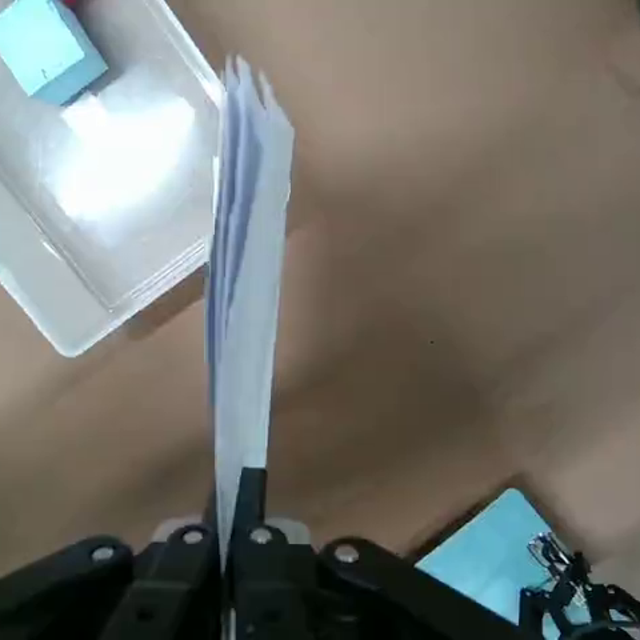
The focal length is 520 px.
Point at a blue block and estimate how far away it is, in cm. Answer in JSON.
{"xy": [38, 36], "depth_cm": 40.9}
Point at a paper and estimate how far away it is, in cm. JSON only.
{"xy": [258, 134], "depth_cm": 15.3}
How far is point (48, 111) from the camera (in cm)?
48.1
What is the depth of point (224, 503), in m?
0.127
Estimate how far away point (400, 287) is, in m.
0.512
